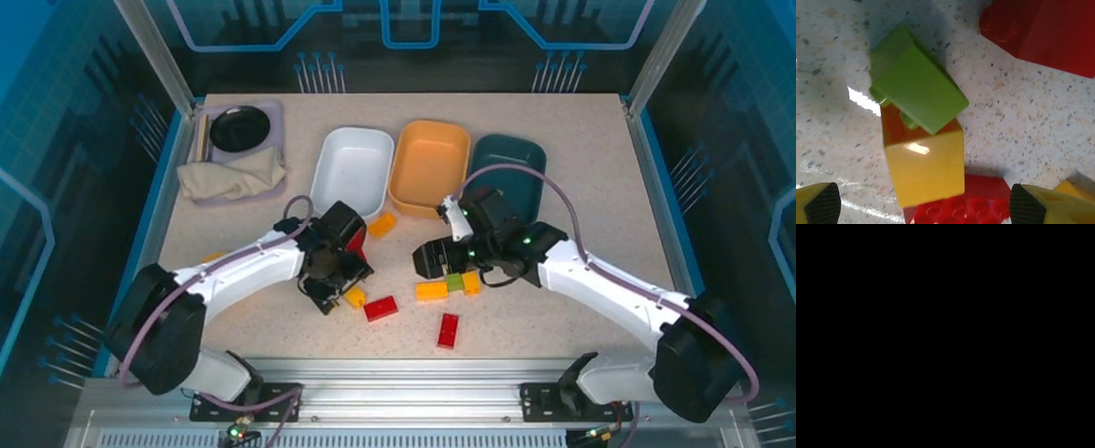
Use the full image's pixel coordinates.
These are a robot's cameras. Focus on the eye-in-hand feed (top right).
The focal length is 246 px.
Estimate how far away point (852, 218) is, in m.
0.157
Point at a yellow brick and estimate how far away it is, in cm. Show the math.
Pixel: (924, 170)
Endpoints: (885, 158), (963, 151)
Size in the image = sqrt((963 - 885)^2 + (158 - 151)^2) = 78 px
Physical size: about 3.2 cm
Depth = focal length * physical size / size in the image = 246 * 3.2 / 78 = 10.1 cm
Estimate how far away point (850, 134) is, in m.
0.124
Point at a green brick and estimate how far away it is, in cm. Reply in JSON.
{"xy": [918, 84], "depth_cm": 8.1}
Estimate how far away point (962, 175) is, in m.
0.109
